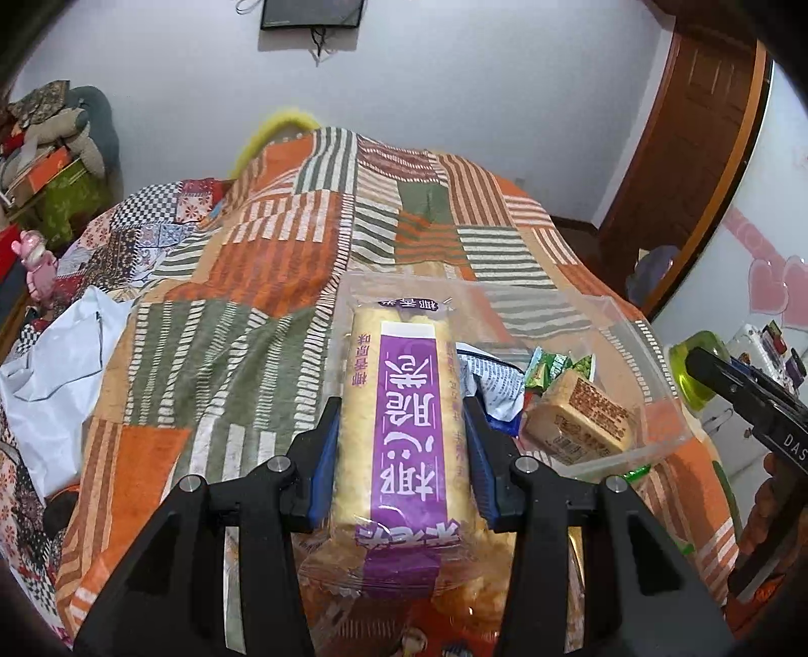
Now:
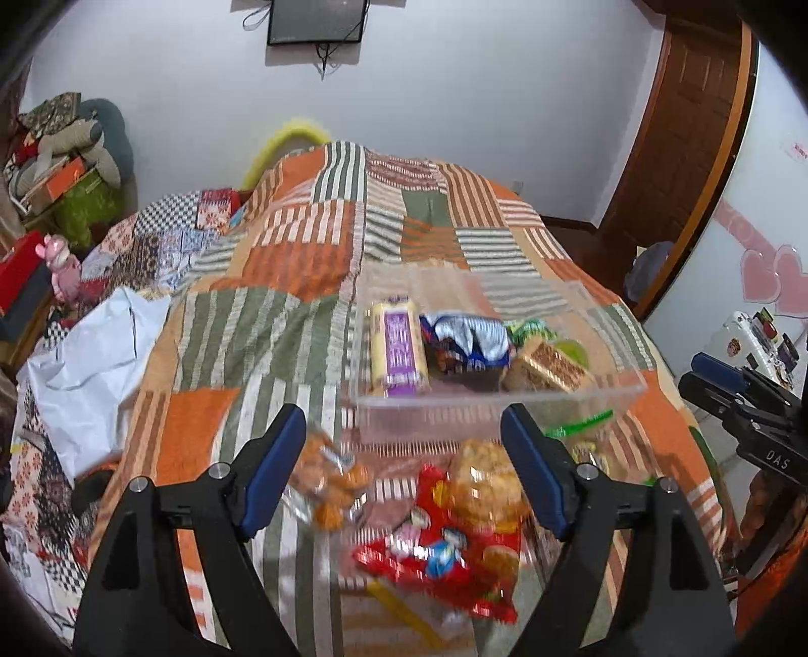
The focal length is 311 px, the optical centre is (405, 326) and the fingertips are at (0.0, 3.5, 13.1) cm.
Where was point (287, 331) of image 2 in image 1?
[248, 356]
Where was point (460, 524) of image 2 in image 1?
[467, 633]
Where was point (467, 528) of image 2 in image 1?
[474, 636]
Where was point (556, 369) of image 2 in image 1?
[598, 415]
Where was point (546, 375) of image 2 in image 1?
[589, 425]
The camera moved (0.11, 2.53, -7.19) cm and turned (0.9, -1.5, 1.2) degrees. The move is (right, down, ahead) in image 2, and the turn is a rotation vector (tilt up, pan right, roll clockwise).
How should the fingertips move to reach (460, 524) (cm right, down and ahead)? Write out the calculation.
Match in image 1: (467, 633)
Lens distortion: too large to triangulate
Depth by eye ~ 15.5 cm
Right of the camera ~ 3.3 cm
Down from the camera ~ 11.7 cm
From the fingertips = (right, down, depth) - fingertips = (3.3, 11.7, 15.5) - (0.0, 3.5, 13.1) = (3.3, 8.2, 2.4) cm
Would the fingertips close on that exact spot? no
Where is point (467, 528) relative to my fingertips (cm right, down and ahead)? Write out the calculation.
Match in image 1: (474, 636)
Lens distortion: too large to triangulate
Depth by eye ~ 15.5 cm
Right of the camera ~ 3.7 cm
Down from the camera ~ 12.1 cm
From the fingertips = (right, down, depth) - fingertips = (3.7, 12.1, 15.5) - (0.0, 3.5, 13.1) = (3.7, 8.6, 2.4) cm
Would the fingertips close on that exact spot? no
